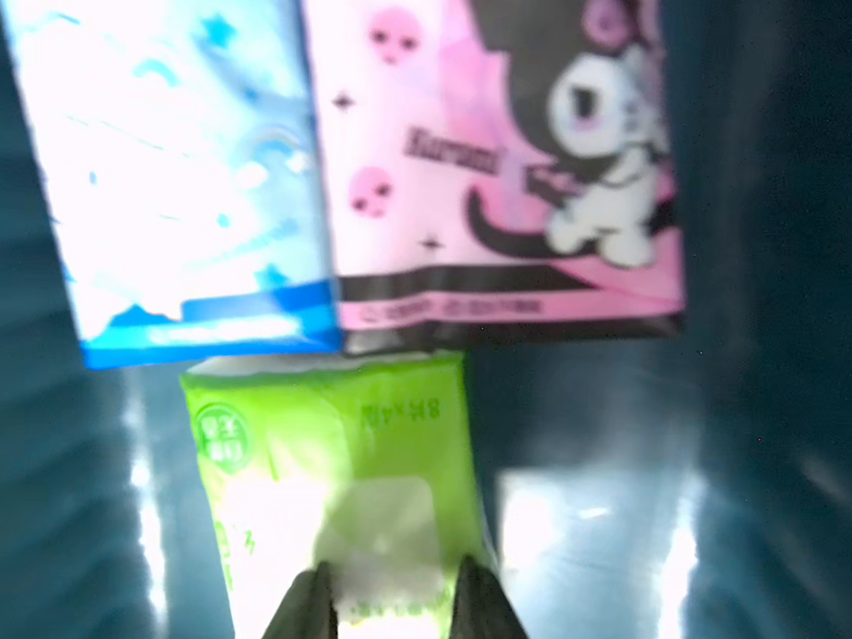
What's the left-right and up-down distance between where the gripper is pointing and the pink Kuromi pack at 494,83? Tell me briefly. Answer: About 0.6 inches to the right and 3.1 inches up.
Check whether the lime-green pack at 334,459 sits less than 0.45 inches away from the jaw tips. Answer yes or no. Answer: No
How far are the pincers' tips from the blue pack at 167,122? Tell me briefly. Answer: I'd put it at 3.4 inches.
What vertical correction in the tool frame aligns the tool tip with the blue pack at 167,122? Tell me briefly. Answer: You'd move 2.9 inches up.
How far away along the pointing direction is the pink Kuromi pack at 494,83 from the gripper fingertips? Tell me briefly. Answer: Approximately 0.5 inches.
